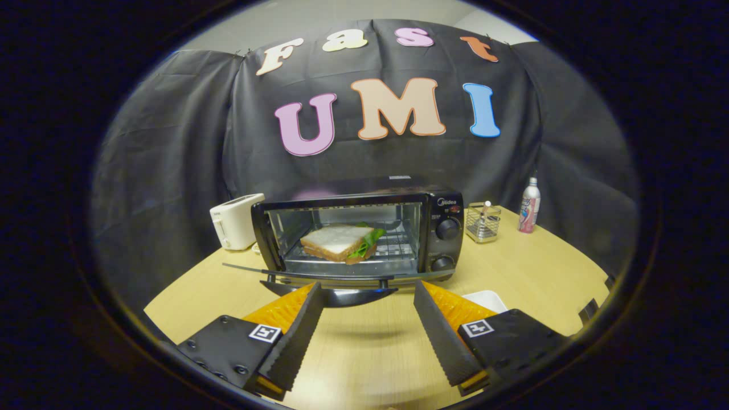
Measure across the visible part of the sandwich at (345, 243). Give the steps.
True size ≈ 13.7 cm
Edges: (302, 245), (376, 242)
Size in the image = sqrt((376 - 302)^2 + (245 - 242)^2) = 74 px
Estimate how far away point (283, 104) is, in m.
0.68
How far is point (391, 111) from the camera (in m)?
0.63
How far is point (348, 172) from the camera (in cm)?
76.1
